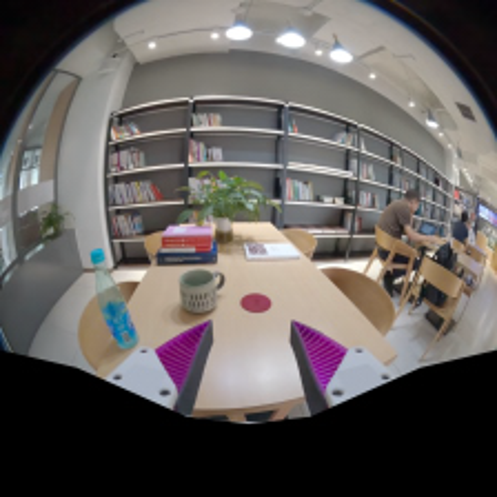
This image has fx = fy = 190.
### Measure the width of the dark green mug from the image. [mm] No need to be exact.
90

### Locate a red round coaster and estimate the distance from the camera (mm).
(256, 305), 532 millimetres

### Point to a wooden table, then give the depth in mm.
(256, 356), 362 millimetres

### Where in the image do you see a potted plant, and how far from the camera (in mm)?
(222, 200), 863 millimetres

